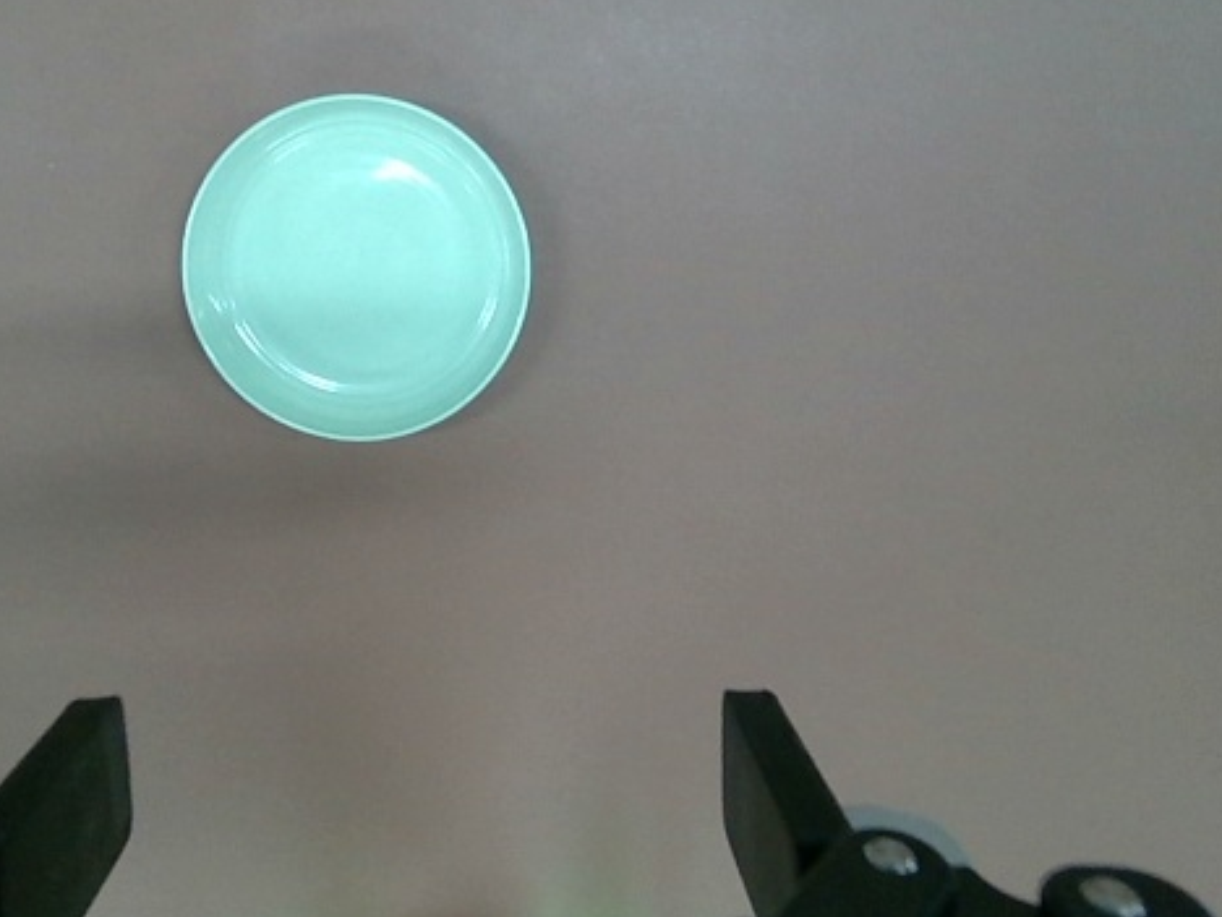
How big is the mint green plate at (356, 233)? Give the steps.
Physical span ≈ 19.7 cm
Edge pixels: (356, 95), (356, 440)
Span in pixels = 440 − 95 = 345 px
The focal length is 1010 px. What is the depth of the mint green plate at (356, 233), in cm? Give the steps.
Distance = focal length × physical span / span in pixels = 1010 × 19.7 / 345 = 57.7 cm
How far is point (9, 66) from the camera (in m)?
0.58
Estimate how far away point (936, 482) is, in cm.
62.6
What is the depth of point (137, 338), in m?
0.61
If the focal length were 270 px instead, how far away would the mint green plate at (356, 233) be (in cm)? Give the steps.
Distance = focal length × physical span / span in pixels = 270 × 19.7 / 345 = 15.4 cm
